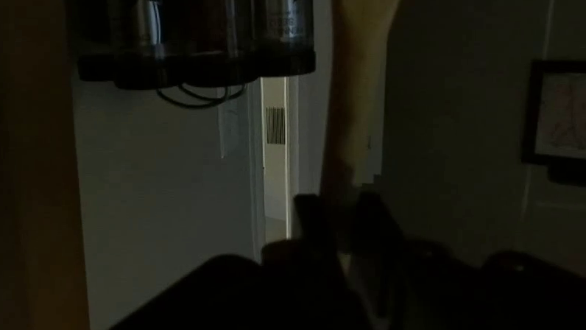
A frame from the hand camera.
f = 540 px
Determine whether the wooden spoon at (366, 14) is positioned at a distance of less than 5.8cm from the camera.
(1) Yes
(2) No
(2) No

